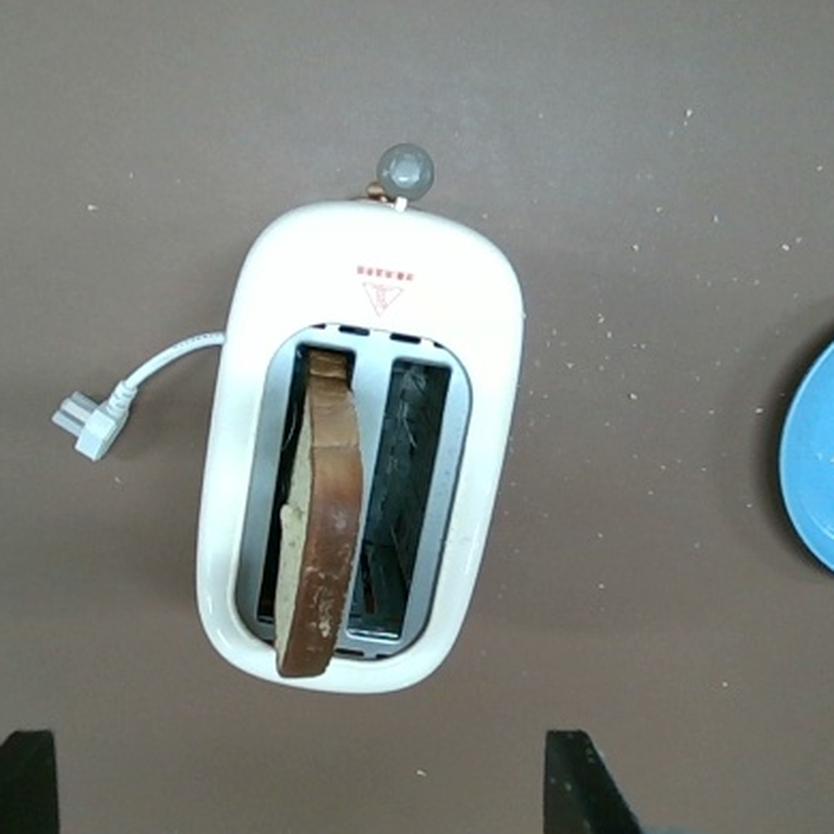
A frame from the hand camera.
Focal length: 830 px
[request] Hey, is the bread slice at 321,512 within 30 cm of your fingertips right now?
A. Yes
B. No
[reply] A
